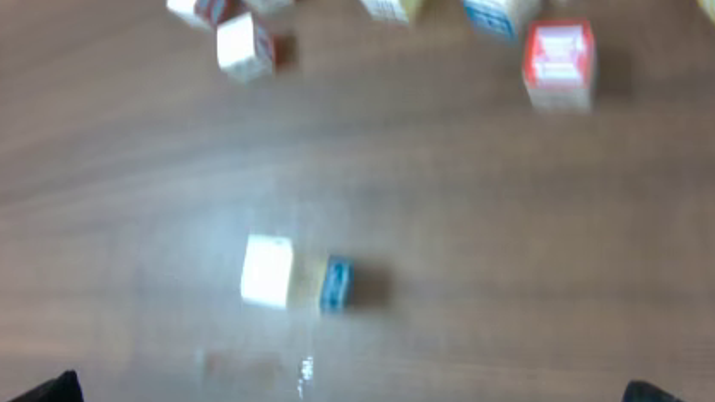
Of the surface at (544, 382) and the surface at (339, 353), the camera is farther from the surface at (339, 353).
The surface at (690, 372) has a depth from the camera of 10 inches.
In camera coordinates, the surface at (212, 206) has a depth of 16 inches.
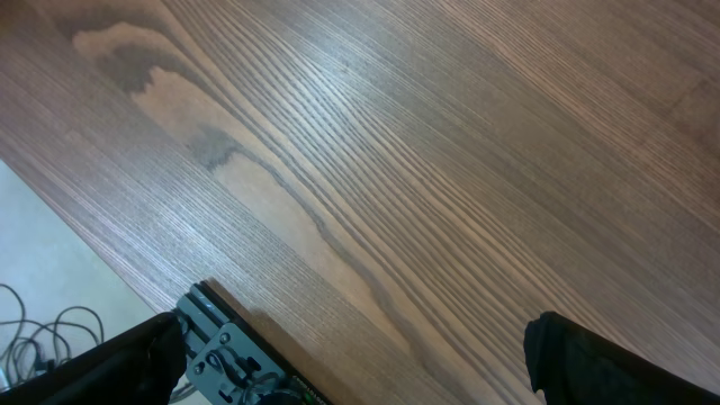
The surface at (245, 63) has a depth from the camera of 15 inches.
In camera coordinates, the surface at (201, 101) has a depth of 15 inches.
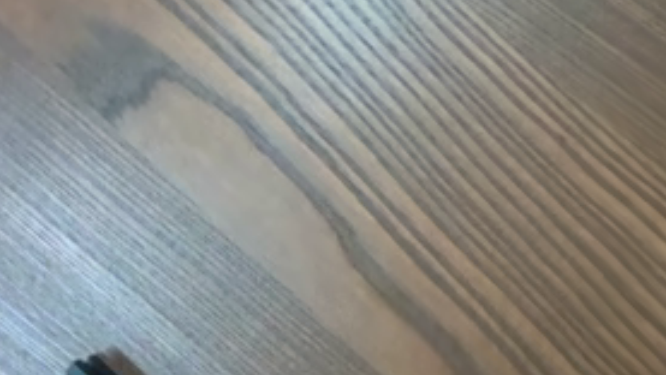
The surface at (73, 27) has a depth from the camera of 15 inches.
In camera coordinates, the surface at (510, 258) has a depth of 13 inches.
